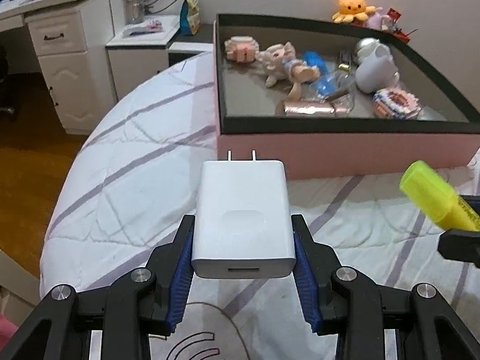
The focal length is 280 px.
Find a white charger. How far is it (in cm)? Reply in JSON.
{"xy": [242, 215], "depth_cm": 10.5}
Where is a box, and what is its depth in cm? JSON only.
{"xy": [345, 151], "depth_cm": 19.3}
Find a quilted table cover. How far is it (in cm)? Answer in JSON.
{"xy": [140, 171], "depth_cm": 20.3}
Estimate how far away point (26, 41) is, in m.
1.420
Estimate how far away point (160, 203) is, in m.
0.184
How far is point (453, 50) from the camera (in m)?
1.242
